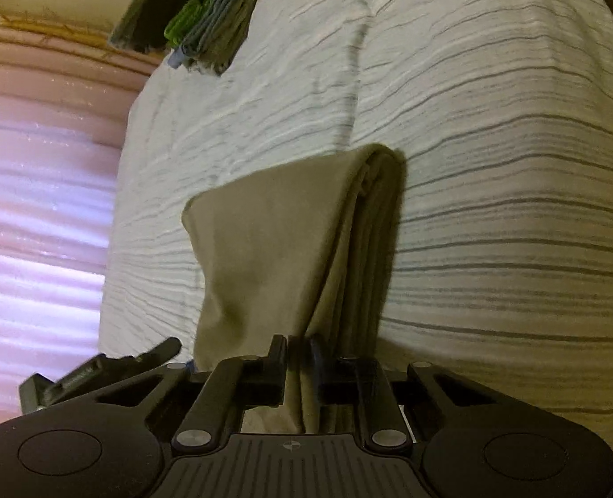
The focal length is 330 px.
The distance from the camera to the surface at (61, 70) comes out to 1102 millimetres.
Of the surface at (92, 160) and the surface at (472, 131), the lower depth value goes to the surface at (472, 131).
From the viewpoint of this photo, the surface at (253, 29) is 449 millimetres away.
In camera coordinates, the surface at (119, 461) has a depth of 41 millimetres.
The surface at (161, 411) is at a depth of 63 millimetres.
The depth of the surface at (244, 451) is 52 millimetres.
